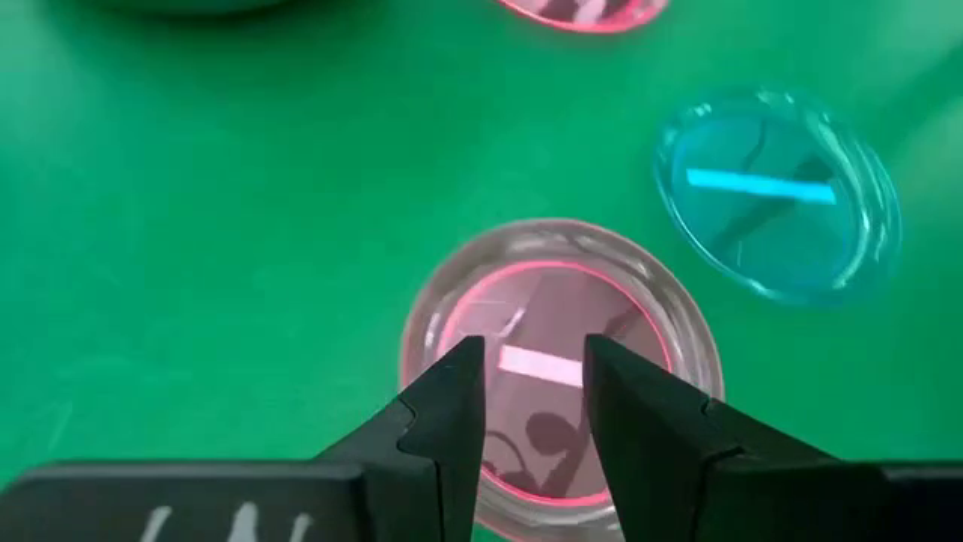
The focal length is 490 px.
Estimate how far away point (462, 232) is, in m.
0.263
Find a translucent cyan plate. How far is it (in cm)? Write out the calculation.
Position in the image: (774, 181)
Opposite edges: (682, 112), (879, 280)
Size in pixels = sqrt((879 - 682)**2 + (280 - 112)**2) = 259 px
Actual size ~ 15.7 cm
Depth = focal length * actual size / size in pixels = 490 * 15.7 / 259 = 29.7 cm
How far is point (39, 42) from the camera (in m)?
0.266
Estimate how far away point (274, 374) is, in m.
0.224
